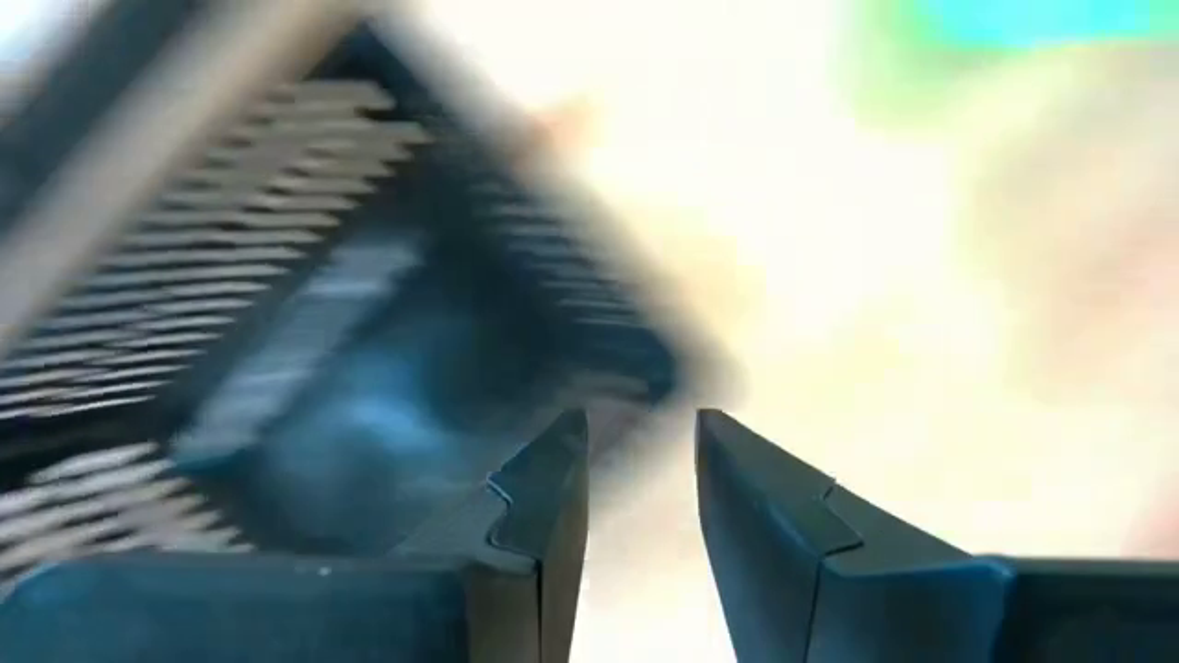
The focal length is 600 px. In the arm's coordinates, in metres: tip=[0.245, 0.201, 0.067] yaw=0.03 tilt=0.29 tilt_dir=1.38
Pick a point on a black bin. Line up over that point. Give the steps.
Black bin: pixel (277, 332)
Spot straight below the gripper: (610, 381)
Error right in the image ≈ -0.097 m
Error up in the image ≈ 0.017 m
Image right, in the arm's axes = (cos(yaw), sin(yaw)) = (cos(0.03), sin(0.03)) = (1.000, 0.030)
Image up, in the arm's axes = (-sin(yaw), cos(yaw)) = (-0.030, 1.000)
Move = error right * image right + error up * image up = -0.097 * (1.000, 0.030) + 0.017 * (-0.030, 1.000) = (-0.098, 0.014) m
Target = tip + move = (0.245, 0.201) + (-0.098, 0.014) = (0.147, 0.215) m
Distance to move = sqrt((-0.098)^2 + 0.014^2) = 0.099 m
Lined up before the move (within 0.02 m)? 0.099 >= 0.02, so no
